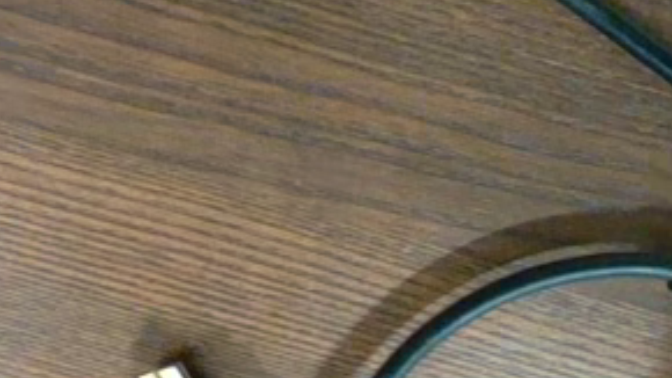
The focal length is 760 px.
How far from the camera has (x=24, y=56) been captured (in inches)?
6.24

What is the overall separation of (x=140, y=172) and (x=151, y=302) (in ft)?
0.093

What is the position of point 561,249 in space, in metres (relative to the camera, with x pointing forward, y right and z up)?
(0.172, 0.052, -0.014)

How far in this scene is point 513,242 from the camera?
17.1cm

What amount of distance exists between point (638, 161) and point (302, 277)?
0.081m

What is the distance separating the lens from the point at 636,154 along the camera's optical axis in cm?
17.3

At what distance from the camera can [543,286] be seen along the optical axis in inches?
6.63

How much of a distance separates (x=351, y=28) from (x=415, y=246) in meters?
0.049

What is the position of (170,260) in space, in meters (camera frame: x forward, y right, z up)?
(0.164, -0.036, -0.016)

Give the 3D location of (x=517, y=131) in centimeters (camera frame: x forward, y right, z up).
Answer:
(17.0, 4.1, 1.3)

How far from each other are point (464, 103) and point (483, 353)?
0.058 metres

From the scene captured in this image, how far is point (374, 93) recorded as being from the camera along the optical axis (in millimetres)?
166

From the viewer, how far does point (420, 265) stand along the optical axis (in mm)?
170

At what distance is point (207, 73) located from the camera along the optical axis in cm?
16.2

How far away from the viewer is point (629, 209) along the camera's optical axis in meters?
0.173

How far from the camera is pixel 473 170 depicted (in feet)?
0.555

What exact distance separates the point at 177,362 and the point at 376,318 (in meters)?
0.046
